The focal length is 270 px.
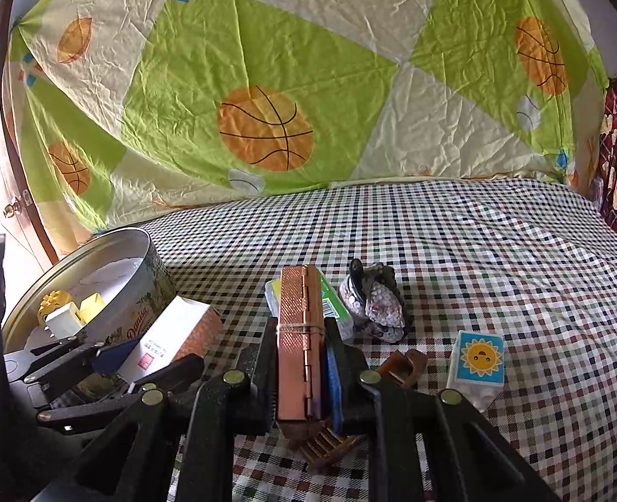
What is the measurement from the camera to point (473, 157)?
386 mm

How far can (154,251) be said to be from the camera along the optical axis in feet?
0.813

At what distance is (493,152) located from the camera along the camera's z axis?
370mm

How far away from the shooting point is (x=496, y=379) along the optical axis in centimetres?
10.7

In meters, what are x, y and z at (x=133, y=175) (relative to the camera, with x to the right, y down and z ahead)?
(-0.378, -0.167, 0.474)

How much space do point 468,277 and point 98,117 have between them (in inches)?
27.24

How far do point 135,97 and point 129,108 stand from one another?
2.5 cm

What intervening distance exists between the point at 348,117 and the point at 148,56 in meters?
0.379

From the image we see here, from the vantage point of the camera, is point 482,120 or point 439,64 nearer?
point 439,64

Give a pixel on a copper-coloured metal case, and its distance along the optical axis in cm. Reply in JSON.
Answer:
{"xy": [298, 339], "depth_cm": 9.8}

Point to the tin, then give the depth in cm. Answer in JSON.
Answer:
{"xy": [139, 305], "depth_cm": 19.6}

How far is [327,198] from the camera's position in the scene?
1.458 feet

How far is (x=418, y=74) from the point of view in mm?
328

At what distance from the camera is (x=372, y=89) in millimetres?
353

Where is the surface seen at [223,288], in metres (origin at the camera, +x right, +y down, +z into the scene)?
(-0.090, 0.039, 0.275)

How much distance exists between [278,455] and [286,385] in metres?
0.081

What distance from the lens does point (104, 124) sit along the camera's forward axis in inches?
15.63

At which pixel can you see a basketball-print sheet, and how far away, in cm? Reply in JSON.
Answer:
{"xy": [265, 130], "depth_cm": 40.4}

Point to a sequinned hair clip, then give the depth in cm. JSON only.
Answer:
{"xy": [376, 305], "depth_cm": 17.8}

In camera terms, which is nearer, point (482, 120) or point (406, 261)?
point (406, 261)

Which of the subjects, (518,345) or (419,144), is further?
(419,144)
